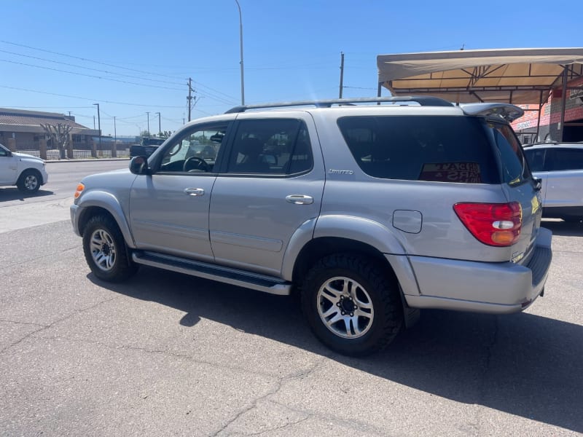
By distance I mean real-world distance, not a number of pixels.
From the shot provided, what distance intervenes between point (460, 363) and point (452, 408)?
70cm

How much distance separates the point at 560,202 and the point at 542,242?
5.34m

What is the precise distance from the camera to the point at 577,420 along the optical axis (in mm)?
2916

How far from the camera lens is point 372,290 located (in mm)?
3539

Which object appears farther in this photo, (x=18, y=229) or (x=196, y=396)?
(x=18, y=229)

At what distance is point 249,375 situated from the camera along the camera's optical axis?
346 cm

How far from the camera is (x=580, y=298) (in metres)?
5.22

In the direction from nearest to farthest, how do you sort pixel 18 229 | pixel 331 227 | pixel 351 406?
pixel 351 406
pixel 331 227
pixel 18 229

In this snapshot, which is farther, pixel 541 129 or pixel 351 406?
pixel 541 129

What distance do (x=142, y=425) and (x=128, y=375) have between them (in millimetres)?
649

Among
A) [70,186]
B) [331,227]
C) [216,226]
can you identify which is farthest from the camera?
[70,186]

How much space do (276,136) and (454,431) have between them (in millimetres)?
2688

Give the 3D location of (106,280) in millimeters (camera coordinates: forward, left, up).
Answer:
(5492, 2145, -712)

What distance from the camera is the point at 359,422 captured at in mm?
2906

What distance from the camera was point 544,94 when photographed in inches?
659

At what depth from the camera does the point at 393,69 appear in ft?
35.2

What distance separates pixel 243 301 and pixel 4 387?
2.28m

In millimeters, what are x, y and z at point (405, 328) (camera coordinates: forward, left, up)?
(3715, -892, -858)

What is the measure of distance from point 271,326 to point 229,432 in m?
1.60

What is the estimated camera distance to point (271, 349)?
3.89 meters

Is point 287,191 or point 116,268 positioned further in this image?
point 116,268

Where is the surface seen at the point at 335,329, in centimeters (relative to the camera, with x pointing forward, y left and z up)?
(382, -36, -90)

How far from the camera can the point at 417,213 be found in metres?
3.33
